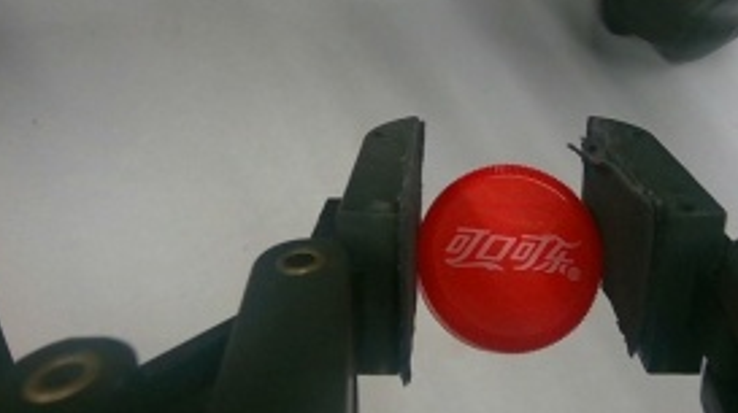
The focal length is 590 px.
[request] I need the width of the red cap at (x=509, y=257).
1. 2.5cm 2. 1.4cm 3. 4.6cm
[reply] 1.
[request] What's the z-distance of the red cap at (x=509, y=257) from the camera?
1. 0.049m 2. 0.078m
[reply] 2.
